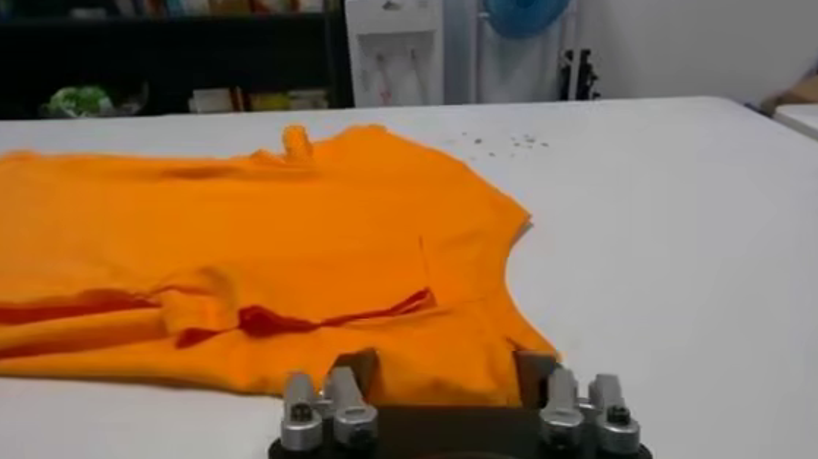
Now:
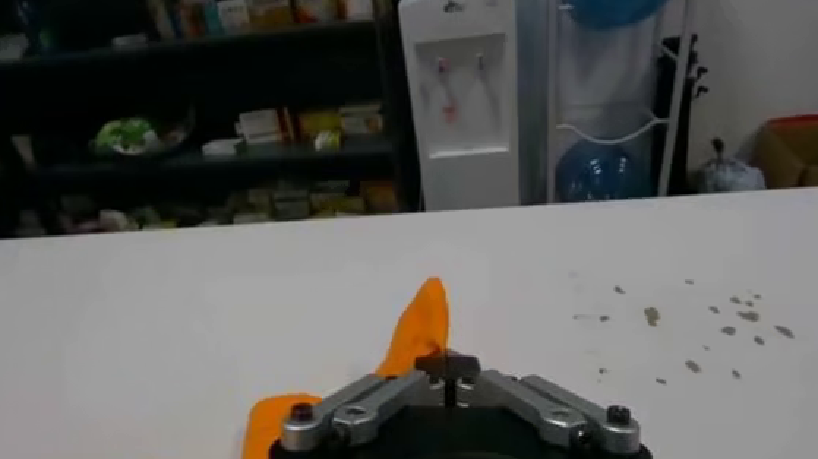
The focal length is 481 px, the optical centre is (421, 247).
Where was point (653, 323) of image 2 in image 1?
[475, 144]
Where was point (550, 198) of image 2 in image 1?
hidden
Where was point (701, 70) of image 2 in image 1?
[593, 78]
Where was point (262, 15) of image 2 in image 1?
[221, 1]
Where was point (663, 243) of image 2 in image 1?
[495, 120]
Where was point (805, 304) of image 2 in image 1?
[559, 138]
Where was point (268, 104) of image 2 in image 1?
[221, 83]
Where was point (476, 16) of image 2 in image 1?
[410, 15]
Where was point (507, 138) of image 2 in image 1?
hidden
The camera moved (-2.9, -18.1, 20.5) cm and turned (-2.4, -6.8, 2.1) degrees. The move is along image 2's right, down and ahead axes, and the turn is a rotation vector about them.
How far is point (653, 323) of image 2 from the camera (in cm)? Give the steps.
Match in image 1: (475, 144)
Lens distortion: small
Corrected for the turn = (475, 144) rotated by (2.4, 6.8, -2.1) degrees = (530, 117)
Disparity in y = 117 - 323 = -206 px
Pixels from centre = 117 - 247 = -130 px
Depth = (focal length × move down - pixels from centre × move ahead) / disparity = (481 × (-18.1) - (-130) × 20.5) / (-206) = (-8706.1 - (-2665)) / (-206) = -6041.1 / (-206) = 29.3 cm
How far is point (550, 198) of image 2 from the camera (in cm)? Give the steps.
Match in image 1: hidden, so can't triangulate
Depth by eye ≈ 160.2 cm
